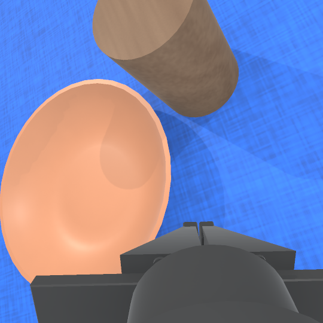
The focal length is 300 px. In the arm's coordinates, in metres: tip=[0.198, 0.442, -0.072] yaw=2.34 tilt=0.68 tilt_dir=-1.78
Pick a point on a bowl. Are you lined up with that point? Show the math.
Bowl: pixel (84, 181)
Where the gripper would land if it went straight down: (205, 229)
Offset right in the picture ≈ -0.088 m
Offset up in the picture ≈ 0.035 m
Picture right, in the arm's axes = (cos(yaw), sin(yaw)) = (cos(2.34), sin(2.34)) = (-0.696, 0.718)
Picture up, in the arm's axes = (-sin(yaw), cos(yaw)) = (-0.718, -0.696)
Move = offset right × picture right + offset up × picture up = -0.088 × (-0.696, 0.718) + 0.035 × (-0.718, -0.696) = (0.036, -0.088) m
Goal = tip + move = (0.198, 0.442) + (0.036, -0.088) = (0.234, 0.354) m
Length of the move = √(0.036² + (-0.088)²) = 0.095 m
Lined up (within 0.02 m)? 0.095 ≥ 0.02, so no
